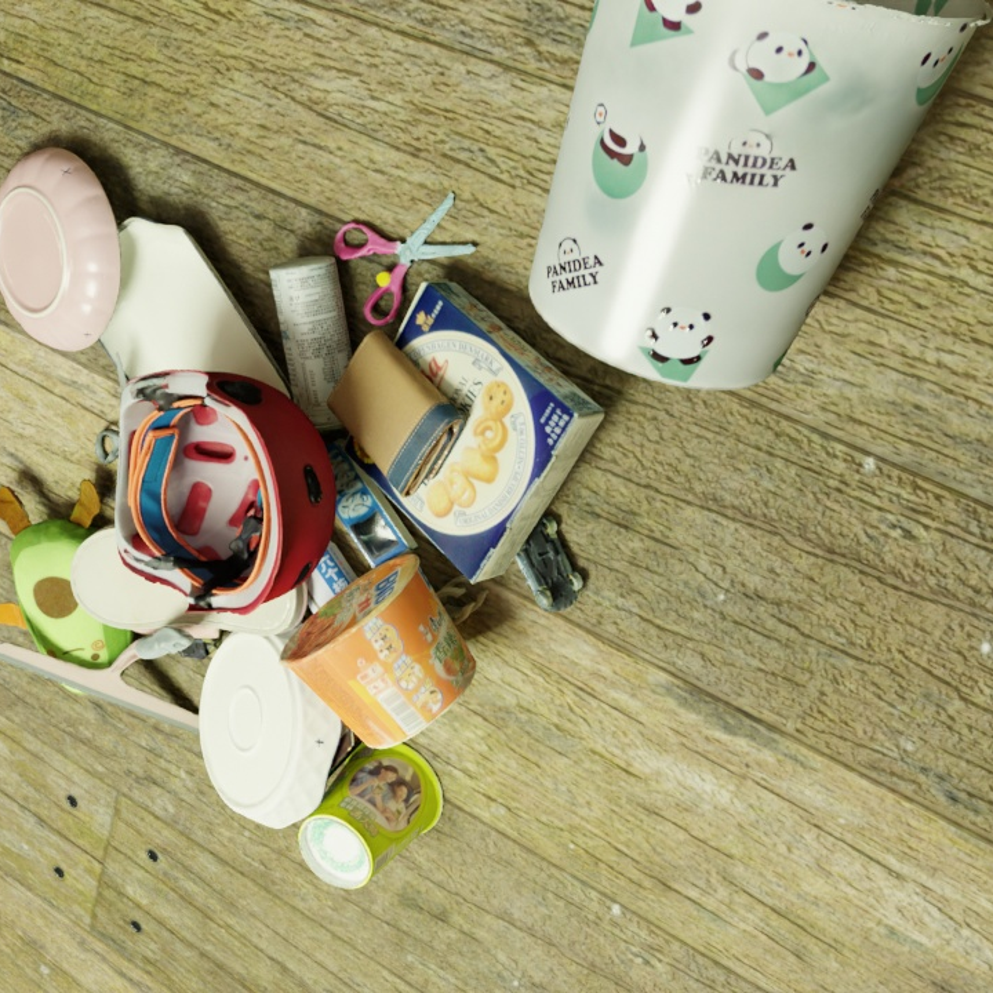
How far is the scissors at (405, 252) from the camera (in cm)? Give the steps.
Edges: (333, 248), (455, 200)
Physical size across the line of sight ~ 10.9 cm
Size in pixels = sqrt((455 - 333)**2 + (248 - 200)**2) = 131 px
Focal length ~ 1270 px
Depth = focal length * physical size / size in pixels = 1270 * 10.9 / 131 = 105.7 cm
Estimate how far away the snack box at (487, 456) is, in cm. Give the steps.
Edges: (395, 335), (564, 481)
Physical size across the line of sight ~ 18.4 cm
Size in pixels = sqrt((564 - 395)**2 + (481 - 335)**2) = 223 px
Depth = focal length * physical size / size in pixels = 1270 * 18.4 / 223 = 104.8 cm
